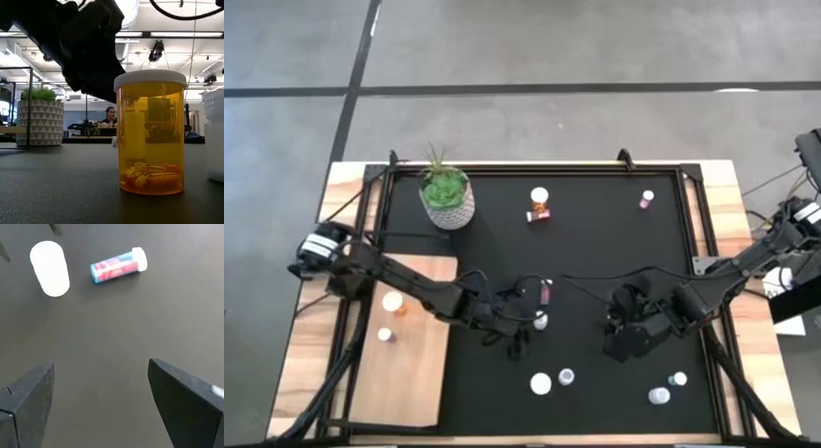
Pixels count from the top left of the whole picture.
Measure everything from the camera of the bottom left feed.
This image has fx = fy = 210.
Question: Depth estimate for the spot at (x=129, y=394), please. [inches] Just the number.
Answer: 8.8

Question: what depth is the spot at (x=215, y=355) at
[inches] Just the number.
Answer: 9.6

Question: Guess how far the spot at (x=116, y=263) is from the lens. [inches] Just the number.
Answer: 9.9

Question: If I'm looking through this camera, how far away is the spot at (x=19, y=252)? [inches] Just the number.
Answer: 10.6

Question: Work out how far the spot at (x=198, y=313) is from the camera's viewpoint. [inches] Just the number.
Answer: 10.2

